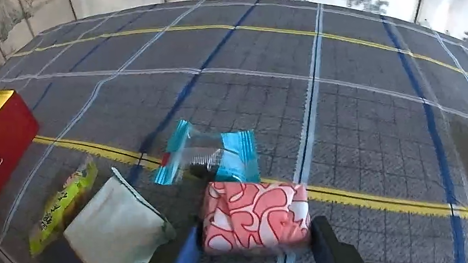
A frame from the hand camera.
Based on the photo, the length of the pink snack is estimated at 4.6 centimeters.
